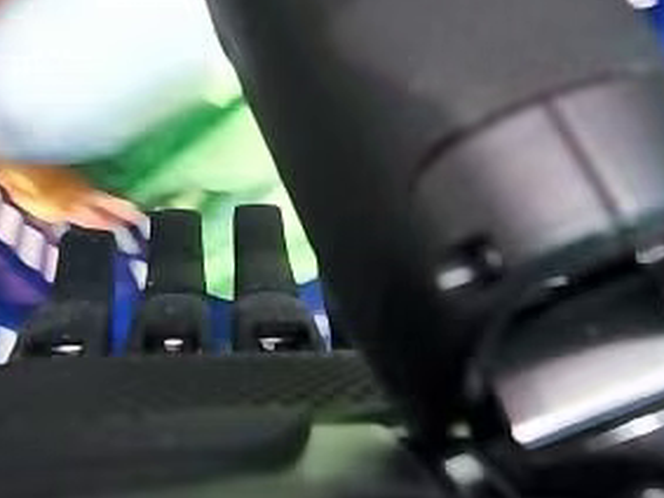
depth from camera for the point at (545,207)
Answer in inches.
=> About 2.1 in
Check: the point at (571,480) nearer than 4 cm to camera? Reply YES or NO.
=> NO
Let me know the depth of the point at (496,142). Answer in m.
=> About 0.054 m
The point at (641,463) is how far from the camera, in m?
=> About 0.059 m
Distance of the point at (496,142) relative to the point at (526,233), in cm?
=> About 0.7 cm
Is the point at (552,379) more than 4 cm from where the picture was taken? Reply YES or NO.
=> YES
